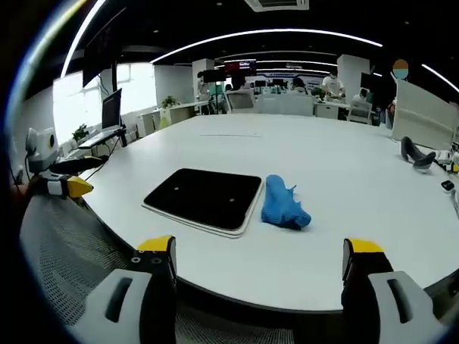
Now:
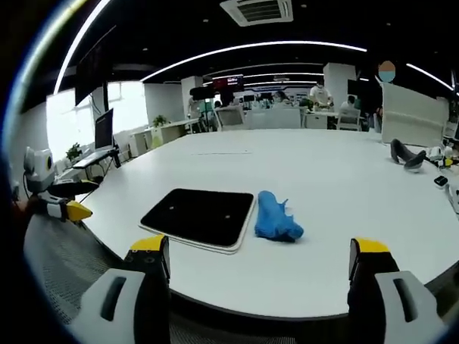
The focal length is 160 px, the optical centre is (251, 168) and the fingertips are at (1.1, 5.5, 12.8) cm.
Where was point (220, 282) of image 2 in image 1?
[223, 267]
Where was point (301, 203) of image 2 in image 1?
[309, 190]
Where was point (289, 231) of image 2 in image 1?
[296, 218]
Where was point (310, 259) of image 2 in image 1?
[316, 249]
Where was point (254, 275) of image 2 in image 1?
[257, 261]
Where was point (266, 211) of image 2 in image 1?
[273, 195]
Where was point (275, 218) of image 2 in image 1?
[282, 204]
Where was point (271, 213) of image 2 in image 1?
[279, 198]
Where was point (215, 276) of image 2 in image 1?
[218, 260]
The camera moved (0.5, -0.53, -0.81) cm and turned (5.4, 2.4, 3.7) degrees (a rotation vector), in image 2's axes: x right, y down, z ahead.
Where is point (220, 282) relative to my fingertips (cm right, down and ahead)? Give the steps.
Match in image 1: (223, 267)
Lens distortion: too large to triangulate
Depth by eye ~ 16.4 cm
Right of the camera ~ -3.9 cm
Down from the camera ~ 14.6 cm
From the fingertips = (right, down, depth) - fingertips = (-3.9, 14.6, 16.4) - (1.1, 5.5, 12.8) = (-5.0, 9.1, 3.6) cm
Between the fingers? no
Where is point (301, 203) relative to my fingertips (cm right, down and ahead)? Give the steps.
Match in image 1: (309, 190)
Lens distortion: small
Corrected for the turn = (309, 190) rotated by (-5.4, -2.4, -3.7) degrees = (304, 202)
Parallax in x = 304 - 301 = 3 px, too small to triangulate
Depth by eye ~ 30.9 cm
Right of the camera ~ 10.3 cm
Down from the camera ~ 7.2 cm
From the fingertips = (right, down, depth) - fingertips = (10.3, 7.2, 30.9) - (1.1, 5.5, 12.8) = (9.2, 1.7, 18.1) cm
Between the fingers? no
